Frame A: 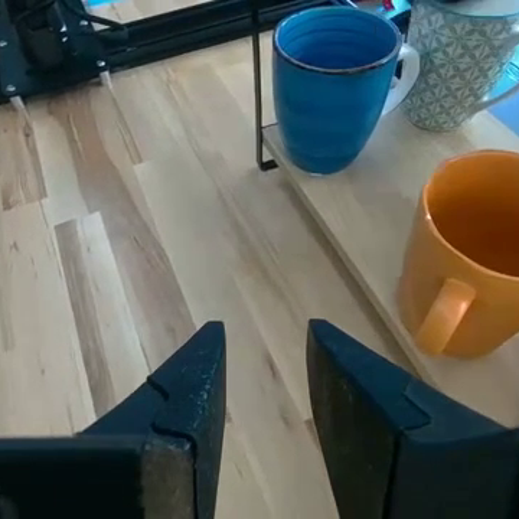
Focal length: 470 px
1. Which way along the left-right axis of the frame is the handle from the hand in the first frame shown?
Right.
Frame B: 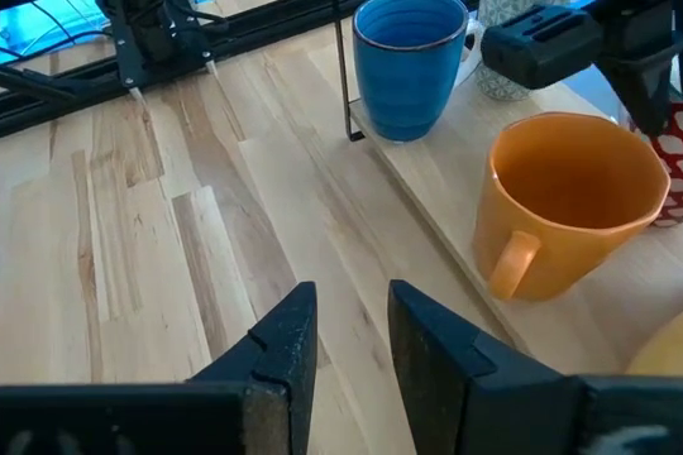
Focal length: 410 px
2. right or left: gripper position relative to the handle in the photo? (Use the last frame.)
Left.
